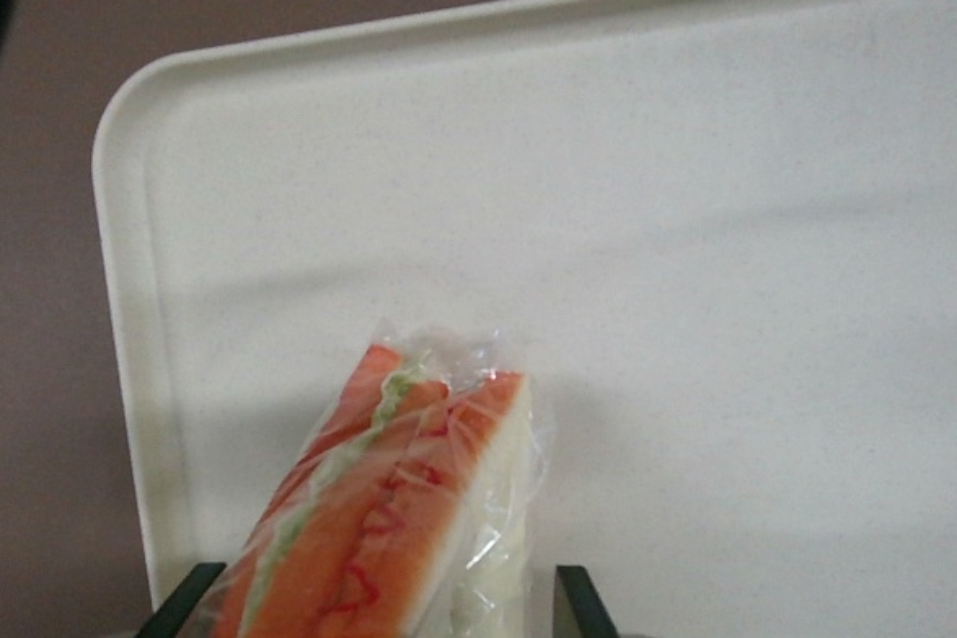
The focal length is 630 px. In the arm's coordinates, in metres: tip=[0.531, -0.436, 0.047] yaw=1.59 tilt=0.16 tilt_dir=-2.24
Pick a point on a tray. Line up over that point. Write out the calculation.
Tray: at (683, 183)
Where the gripper would land: (396, 581)
Error right in the image ≈ 0.080 m
Error up in the image ≈ 0.107 m
Image right, in the arm's axes = (cos(yaw), sin(yaw)) = (cos(1.59), sin(1.59)) = (-0.019, 1.000)
Image up, in the arm's axes = (-sin(yaw), cos(yaw)) = (-1.000, -0.019)
Move = error right * image right + error up * image up = 0.080 * (-0.019, 1.000) + 0.107 * (-1.000, -0.019) = (-0.109, 0.078) m
Target = tip + move = (0.531, -0.436) + (-0.109, 0.078) = (0.422, -0.358) m
Distance to move = sqrt((-0.109)^2 + 0.078^2) = 0.134 m
Lined up before the move (within 0.02 m)? 0.134 >= 0.02, so no
